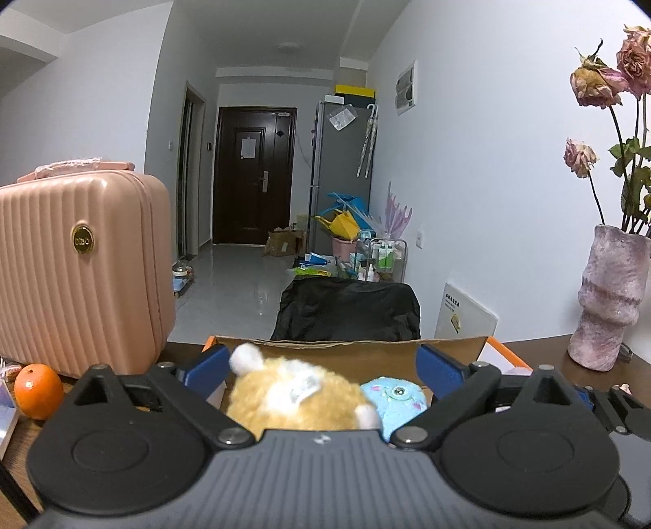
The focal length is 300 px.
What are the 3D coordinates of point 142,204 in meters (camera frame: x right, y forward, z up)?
(-0.181, 0.259, 0.067)

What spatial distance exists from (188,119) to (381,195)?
249.5 centimetres

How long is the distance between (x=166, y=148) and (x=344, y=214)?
71.92 inches

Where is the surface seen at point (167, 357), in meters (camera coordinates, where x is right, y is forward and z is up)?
(-0.210, 0.358, -0.114)

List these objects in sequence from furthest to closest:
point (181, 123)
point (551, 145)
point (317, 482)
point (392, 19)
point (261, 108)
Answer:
point (261, 108) > point (181, 123) > point (392, 19) > point (551, 145) > point (317, 482)

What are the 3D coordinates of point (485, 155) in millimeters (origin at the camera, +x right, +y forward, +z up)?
(656, 1051, 476)

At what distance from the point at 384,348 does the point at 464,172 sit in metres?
1.194

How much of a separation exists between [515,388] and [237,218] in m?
4.712

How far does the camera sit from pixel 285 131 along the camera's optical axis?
4196 millimetres

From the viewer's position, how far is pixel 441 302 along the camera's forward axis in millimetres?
1423

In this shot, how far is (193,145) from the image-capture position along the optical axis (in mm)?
3351

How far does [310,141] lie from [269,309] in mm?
2931

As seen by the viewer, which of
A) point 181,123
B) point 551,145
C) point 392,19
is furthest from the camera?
point 181,123

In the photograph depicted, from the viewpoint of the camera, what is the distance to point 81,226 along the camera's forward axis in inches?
8.29

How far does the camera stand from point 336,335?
1.058 m

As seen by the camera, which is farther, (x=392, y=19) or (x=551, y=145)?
(x=392, y=19)

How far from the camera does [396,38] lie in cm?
195.3

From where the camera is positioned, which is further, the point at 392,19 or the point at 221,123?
the point at 221,123

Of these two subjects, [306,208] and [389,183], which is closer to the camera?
[389,183]

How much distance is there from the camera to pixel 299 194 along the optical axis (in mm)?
4518

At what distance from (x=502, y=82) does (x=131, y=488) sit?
133.5 centimetres

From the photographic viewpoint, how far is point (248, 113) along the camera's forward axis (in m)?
4.035

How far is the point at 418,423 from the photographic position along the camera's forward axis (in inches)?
2.51
